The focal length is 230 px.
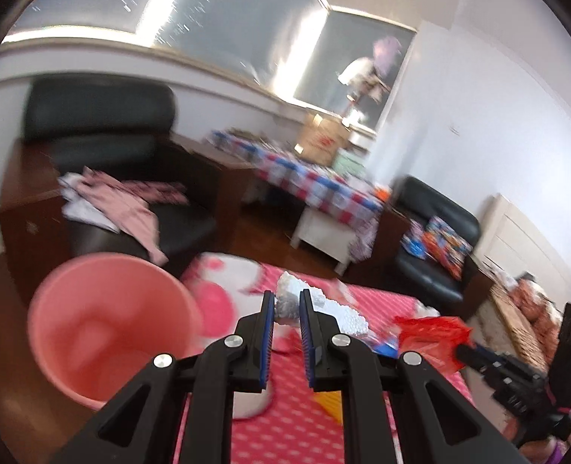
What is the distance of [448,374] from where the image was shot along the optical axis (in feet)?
0.47

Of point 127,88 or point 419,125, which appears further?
point 419,125

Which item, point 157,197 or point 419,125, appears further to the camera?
point 419,125

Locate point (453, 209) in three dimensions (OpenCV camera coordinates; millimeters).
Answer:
(1336, -191, 1483)

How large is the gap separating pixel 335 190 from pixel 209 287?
1.14 meters

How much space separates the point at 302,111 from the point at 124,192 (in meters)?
1.88

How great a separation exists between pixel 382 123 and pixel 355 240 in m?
1.06

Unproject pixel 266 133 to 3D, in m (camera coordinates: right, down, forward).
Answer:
(-0.201, -1.020, 2.238)

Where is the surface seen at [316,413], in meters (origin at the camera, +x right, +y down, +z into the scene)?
(0.037, 0.221, 0.218)

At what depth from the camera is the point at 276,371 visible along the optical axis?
259 mm

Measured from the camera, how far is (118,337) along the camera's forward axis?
0.32 meters

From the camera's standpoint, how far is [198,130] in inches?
57.72

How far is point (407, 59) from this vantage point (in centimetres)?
139.3

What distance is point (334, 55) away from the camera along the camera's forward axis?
1728 millimetres

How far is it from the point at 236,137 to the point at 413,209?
1.45 m

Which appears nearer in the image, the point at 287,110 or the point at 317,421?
the point at 317,421

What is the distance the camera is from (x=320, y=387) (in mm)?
62

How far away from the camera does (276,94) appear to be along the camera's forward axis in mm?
1893

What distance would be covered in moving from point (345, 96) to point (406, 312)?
1.99 meters

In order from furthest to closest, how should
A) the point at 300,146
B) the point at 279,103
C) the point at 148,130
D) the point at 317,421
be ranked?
the point at 279,103, the point at 300,146, the point at 148,130, the point at 317,421

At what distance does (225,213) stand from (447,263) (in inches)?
53.58

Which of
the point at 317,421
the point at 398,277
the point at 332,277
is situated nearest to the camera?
the point at 317,421

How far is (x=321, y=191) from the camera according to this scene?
4.497 ft
